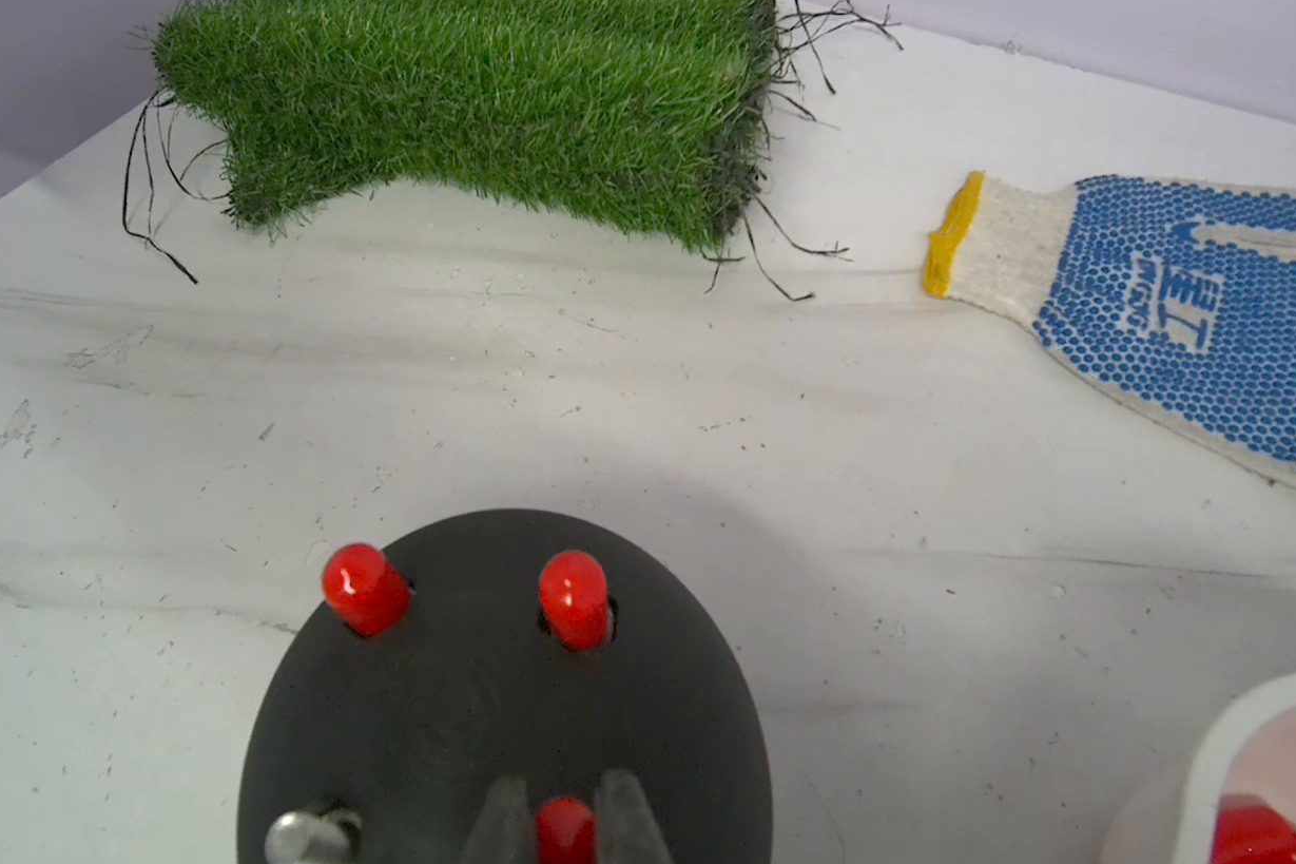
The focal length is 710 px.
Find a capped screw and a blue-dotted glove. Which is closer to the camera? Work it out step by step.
Capped screw: pixel (364, 588), depth ~ 12.8 cm
Blue-dotted glove: pixel (1265, 343), depth ~ 26.9 cm
Comparison: 12.8 < 26.9
Answer: capped screw
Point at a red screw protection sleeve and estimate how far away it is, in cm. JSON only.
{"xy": [564, 857], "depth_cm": 9.3}
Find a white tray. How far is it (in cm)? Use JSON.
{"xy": [1199, 781], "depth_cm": 14.7}
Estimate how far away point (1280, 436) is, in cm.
25.0
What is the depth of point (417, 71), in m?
0.343
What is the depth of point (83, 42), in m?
0.483
